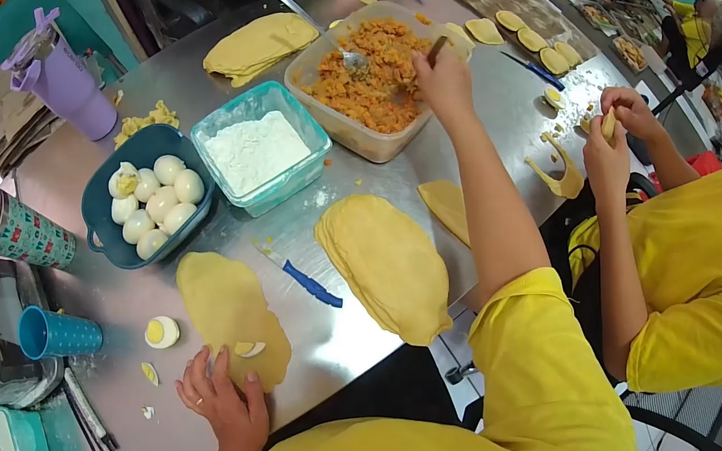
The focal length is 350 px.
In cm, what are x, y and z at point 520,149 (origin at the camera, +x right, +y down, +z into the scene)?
(27.6, -13.4, 54.9)

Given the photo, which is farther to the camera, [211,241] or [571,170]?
[571,170]

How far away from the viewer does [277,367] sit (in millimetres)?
399

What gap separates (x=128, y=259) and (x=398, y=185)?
388mm

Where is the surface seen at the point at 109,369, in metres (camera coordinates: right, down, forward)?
(-0.356, 0.199, 0.369)

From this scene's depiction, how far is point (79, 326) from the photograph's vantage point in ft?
1.085

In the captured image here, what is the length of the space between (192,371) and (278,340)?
0.116 metres

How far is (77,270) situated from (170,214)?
8.00 inches

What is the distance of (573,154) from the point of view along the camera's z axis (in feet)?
1.837

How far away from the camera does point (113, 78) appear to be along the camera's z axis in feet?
2.646

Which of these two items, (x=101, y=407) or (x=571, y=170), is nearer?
(x=101, y=407)

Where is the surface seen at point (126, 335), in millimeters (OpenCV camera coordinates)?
(-327, 149, 389)

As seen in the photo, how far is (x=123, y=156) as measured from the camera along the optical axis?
397 millimetres

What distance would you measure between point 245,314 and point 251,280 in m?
0.044

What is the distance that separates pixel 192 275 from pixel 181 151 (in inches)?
7.10

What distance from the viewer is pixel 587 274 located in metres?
0.564

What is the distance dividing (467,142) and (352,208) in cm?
16.5

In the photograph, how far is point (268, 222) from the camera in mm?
462

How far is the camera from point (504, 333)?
273 millimetres

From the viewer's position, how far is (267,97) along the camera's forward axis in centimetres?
45.2
